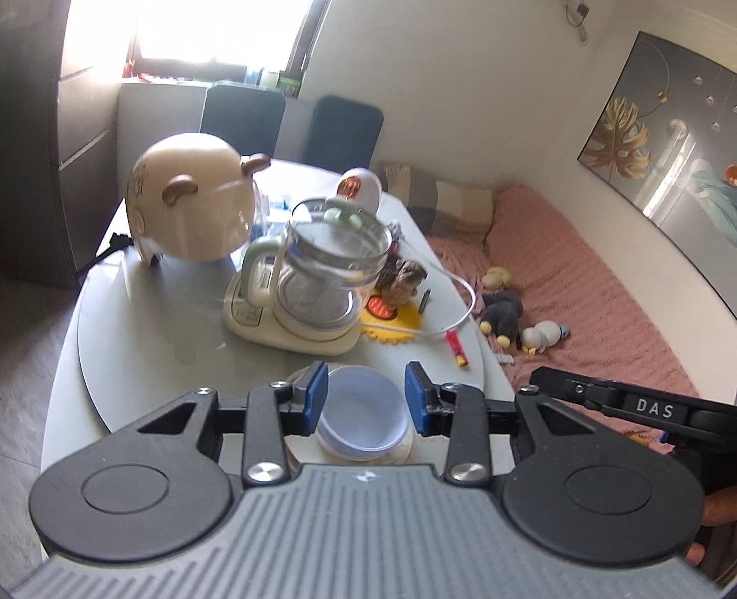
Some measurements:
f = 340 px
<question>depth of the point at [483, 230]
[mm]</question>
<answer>The camera is 1950 millimeters from the point at [483, 230].</answer>
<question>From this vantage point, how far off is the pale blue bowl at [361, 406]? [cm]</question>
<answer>Around 44.6 centimeters.</answer>
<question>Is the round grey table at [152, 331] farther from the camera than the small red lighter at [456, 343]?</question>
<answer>No.</answer>
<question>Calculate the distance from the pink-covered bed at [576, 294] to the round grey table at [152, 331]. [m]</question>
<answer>roughly 1.683 meters</answer>
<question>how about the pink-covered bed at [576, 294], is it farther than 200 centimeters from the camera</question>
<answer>No.</answer>
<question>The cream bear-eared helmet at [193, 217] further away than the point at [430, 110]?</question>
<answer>No.</answer>
